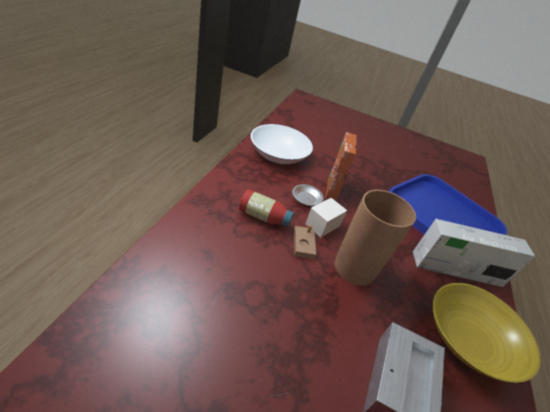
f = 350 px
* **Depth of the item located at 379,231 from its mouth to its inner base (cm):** 15.2
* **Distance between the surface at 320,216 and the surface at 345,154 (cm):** 14.1
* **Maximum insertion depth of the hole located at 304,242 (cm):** 0.6
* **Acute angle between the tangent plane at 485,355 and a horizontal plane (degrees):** 0
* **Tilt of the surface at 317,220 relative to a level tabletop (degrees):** 89
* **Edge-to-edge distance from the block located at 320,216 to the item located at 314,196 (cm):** 2.1
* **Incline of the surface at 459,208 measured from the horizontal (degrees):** 1
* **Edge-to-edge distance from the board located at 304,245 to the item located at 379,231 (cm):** 3.9
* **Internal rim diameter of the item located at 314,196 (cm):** 6.5
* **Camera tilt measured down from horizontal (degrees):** 40
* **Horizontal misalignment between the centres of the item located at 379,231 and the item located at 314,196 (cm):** 20.0
